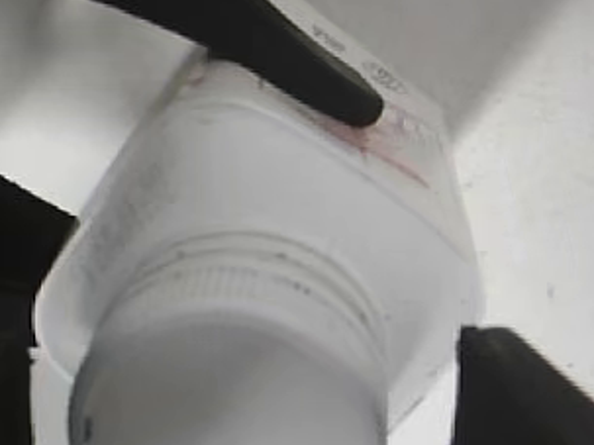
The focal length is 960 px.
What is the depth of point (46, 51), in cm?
23.1
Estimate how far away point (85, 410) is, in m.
0.113
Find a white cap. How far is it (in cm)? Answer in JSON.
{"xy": [230, 400], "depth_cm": 11.0}
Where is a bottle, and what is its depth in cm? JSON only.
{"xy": [259, 293], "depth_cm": 11.2}
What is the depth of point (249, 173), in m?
0.131
